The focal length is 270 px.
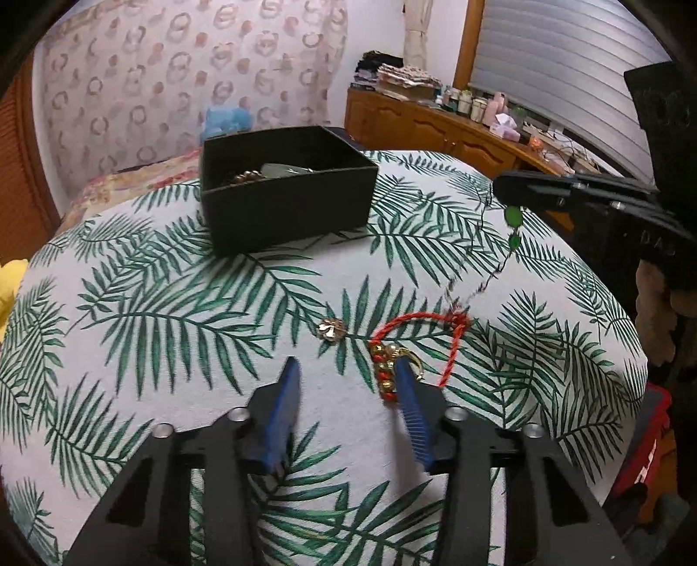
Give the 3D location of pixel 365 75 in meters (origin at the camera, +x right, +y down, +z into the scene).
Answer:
(0.134, -1.706, 1.549)

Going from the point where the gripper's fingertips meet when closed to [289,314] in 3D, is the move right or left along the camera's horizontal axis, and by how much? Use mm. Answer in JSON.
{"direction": "left", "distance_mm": 35}

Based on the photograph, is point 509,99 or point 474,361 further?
point 509,99

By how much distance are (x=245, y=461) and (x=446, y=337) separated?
137mm

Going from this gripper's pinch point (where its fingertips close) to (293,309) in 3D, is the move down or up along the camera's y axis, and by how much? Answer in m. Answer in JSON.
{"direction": "up", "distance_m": 0.027}

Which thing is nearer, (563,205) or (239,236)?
(563,205)

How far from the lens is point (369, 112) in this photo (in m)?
1.643

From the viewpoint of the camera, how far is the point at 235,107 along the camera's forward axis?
144.3 cm

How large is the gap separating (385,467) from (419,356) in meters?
0.067

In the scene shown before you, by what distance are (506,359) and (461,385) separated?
0.044 metres

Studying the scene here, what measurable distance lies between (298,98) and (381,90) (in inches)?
24.29

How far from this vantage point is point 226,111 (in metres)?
1.418

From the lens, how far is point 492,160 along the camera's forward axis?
1035 mm

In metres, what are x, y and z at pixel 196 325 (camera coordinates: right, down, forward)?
(-0.092, 0.017, 0.143)

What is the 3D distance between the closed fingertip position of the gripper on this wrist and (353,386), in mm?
13

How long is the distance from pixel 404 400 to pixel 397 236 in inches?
6.08

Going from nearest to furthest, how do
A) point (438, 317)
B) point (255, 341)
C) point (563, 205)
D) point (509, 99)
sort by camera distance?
point (563, 205) → point (255, 341) → point (438, 317) → point (509, 99)

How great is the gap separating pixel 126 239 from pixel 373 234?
0.233 meters

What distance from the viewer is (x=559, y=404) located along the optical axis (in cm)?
13.2

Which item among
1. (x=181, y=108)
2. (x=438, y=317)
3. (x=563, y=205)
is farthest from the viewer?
(x=181, y=108)

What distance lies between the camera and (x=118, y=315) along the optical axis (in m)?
0.136

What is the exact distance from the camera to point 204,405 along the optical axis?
0.114 m

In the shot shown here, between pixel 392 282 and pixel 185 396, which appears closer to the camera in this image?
pixel 185 396

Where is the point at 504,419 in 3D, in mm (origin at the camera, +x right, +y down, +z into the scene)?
(92, 72, 126)

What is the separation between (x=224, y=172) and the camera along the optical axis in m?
0.232

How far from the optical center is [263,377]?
130mm

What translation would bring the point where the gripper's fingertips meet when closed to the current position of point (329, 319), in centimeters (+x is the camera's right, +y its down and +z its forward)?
(-1.1, -2.1, 2.6)
